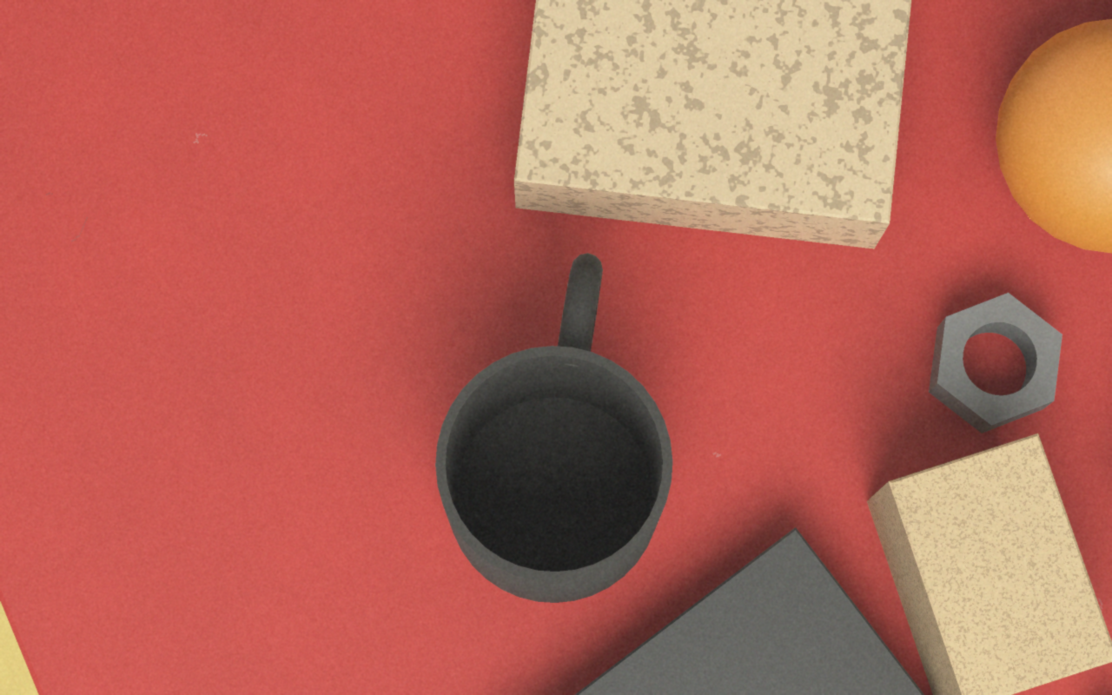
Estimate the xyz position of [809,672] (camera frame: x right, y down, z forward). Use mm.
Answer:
(81, 104, 855)

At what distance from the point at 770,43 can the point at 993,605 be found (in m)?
0.195

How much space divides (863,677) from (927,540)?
5.6 centimetres

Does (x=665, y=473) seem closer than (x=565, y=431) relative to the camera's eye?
Yes

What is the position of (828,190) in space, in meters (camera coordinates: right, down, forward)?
(0.088, -0.050, 0.862)

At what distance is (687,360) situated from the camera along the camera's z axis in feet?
2.941

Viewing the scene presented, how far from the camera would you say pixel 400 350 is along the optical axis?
89.7cm

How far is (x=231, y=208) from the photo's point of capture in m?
0.904

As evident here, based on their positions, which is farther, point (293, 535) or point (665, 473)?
point (293, 535)

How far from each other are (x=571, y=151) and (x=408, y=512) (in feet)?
0.432

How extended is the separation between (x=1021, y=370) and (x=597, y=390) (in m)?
0.149

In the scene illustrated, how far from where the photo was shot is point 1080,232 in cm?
85.9

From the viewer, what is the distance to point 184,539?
886 millimetres

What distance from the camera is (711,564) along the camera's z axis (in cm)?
88.5

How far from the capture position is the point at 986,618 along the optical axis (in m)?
0.823

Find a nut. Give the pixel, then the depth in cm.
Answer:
[1014, 327], 88.1 cm

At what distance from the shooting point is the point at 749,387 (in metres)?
0.895
